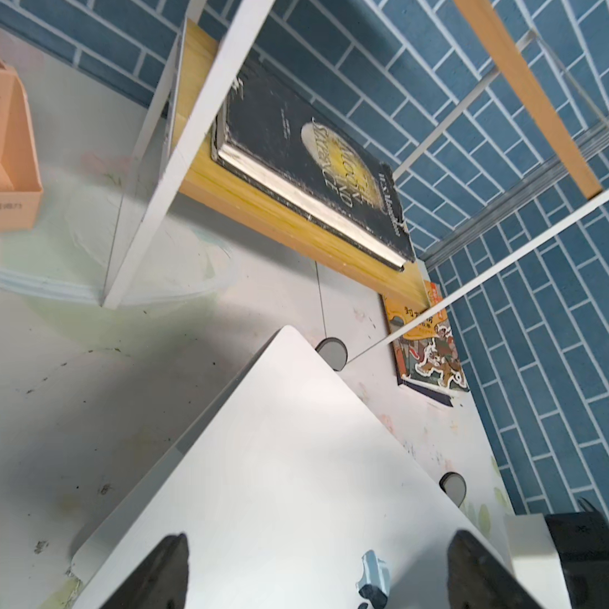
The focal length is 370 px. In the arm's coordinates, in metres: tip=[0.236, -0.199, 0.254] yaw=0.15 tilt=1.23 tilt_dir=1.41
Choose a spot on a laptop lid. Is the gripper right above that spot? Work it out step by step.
Laptop lid: at (286, 459)
Spot straight below the gripper: (68, 586)
Gap right in the picture ≈ 0.075 m
Gap up in the picture ≈ 0.062 m
Picture right, in the arm's axes = (cos(yaw), sin(yaw)) = (cos(0.15), sin(0.15)) = (0.989, 0.149)
Picture up, in the arm's axes = (-sin(yaw), cos(yaw)) = (-0.149, 0.989)
Move = gap right × picture right + gap up × picture up = 0.075 × (0.989, 0.149) + 0.062 × (-0.149, 0.989) = (0.065, 0.072) m
New position = tip + move = (0.236, -0.199) + (0.065, 0.072) = (0.301, -0.127) m
Length of the move = √(0.065² + 0.072²) = 0.097 m
Lined up (within 0.02 m)? 0.097 ≥ 0.02, so no
